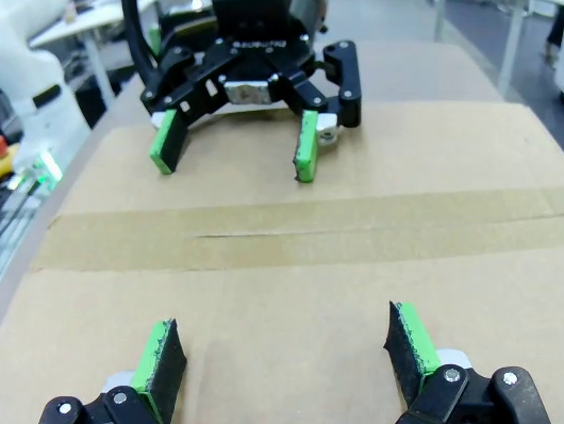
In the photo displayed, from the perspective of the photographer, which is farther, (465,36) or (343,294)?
(465,36)

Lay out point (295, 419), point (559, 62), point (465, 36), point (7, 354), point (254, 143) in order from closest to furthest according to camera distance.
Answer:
point (295, 419), point (7, 354), point (254, 143), point (559, 62), point (465, 36)

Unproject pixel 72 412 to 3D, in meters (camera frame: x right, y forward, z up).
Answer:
(-0.053, 0.079, -0.050)

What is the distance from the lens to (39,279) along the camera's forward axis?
0.191 meters

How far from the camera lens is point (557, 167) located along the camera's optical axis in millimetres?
216

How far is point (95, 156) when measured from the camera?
0.274 meters

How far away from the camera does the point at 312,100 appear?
22.9cm

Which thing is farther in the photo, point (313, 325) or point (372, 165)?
point (372, 165)

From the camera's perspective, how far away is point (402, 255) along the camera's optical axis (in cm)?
17.8

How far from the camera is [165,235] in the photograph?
8.15 inches

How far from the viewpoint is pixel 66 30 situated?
1411mm

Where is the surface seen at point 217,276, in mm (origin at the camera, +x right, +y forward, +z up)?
(-31, 184, -31)

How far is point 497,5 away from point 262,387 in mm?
5066

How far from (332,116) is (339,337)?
0.434ft

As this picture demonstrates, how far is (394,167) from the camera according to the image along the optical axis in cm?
22.9

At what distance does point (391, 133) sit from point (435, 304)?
0.134 m

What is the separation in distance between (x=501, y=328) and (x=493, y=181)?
0.105 metres

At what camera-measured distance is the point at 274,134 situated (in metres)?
0.266

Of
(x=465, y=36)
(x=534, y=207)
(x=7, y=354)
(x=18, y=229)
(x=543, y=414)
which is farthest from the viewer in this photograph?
(x=465, y=36)

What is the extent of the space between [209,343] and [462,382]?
108 mm

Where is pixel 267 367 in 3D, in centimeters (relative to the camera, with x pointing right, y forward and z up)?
(-0.5, 14.5, -6.1)

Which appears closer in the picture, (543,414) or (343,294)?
(543,414)

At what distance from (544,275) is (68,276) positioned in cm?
24.8
